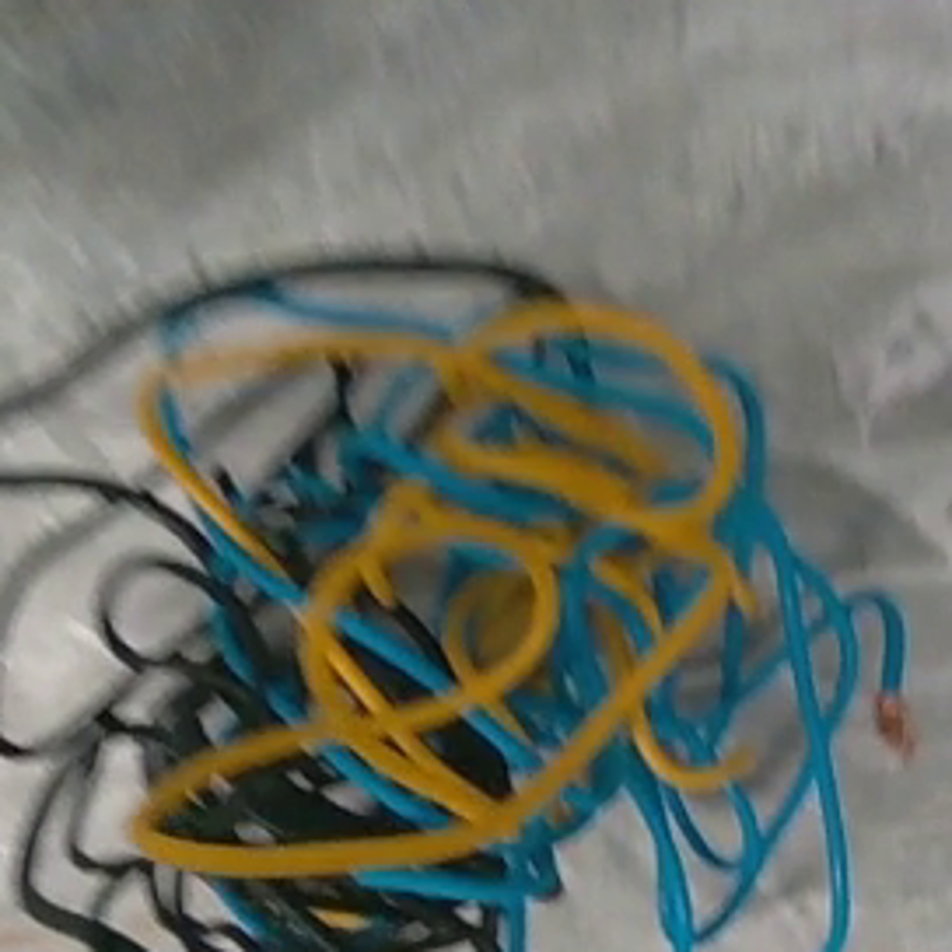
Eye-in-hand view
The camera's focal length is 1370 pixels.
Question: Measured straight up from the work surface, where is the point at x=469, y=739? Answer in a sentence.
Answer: Relative to the work surface, the height of the point at x=469, y=739 is 18 mm.

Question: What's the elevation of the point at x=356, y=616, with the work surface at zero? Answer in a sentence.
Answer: Measured up from the work surface, the point at x=356, y=616 is at 20 mm.

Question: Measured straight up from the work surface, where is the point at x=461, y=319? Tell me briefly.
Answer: The point at x=461, y=319 is 0 mm above the work surface.

